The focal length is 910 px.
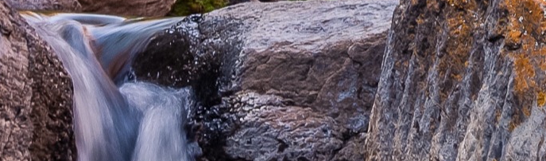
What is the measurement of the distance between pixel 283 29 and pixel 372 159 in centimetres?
162

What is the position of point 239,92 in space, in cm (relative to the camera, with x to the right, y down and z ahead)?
(-17, 6, 455)

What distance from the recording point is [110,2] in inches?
405

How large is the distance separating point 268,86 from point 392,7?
91 cm

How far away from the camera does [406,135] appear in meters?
3.00

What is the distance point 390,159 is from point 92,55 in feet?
9.50

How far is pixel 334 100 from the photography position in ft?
14.5

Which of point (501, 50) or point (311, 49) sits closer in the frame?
point (501, 50)

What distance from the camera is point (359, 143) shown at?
4.29 m

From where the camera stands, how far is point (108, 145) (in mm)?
4648

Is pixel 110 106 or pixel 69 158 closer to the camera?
pixel 69 158

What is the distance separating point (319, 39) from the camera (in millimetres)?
4612

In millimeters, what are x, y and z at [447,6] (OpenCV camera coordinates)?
(549, -231, 2822)

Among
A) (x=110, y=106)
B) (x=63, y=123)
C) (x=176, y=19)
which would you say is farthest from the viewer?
(x=176, y=19)

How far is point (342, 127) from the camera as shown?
4.34 m

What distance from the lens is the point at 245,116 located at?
14.7 feet

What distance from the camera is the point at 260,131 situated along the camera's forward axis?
14.4 ft

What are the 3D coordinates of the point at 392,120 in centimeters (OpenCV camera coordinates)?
(42, 14, 319)

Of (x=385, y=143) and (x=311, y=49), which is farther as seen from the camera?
(x=311, y=49)

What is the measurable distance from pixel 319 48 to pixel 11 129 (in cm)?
157

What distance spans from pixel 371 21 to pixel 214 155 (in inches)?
42.2

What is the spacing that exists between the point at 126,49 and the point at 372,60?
5.87 feet

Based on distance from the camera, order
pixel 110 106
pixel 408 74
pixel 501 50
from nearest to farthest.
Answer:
pixel 501 50
pixel 408 74
pixel 110 106
